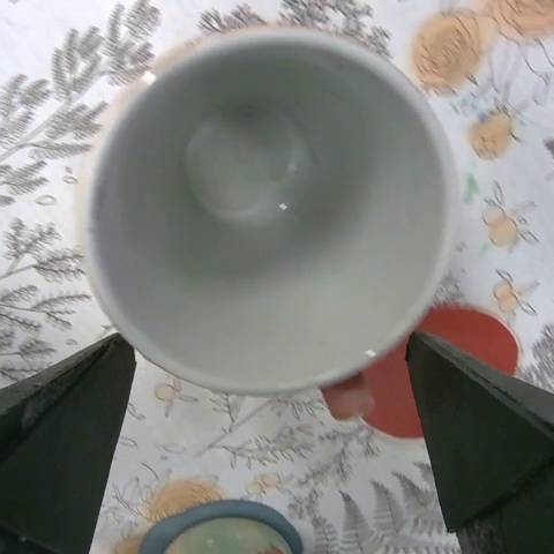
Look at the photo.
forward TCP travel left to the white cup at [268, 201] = 7.0 cm
